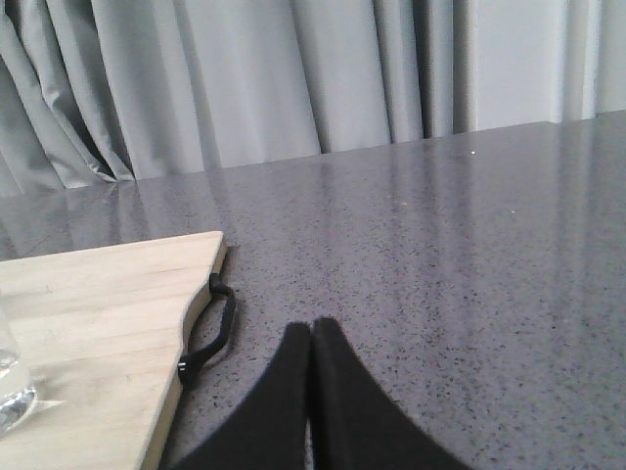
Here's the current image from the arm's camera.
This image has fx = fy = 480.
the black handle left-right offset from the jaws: 0.067m left
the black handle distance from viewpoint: 0.261m
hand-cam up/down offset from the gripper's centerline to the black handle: 0.092m down
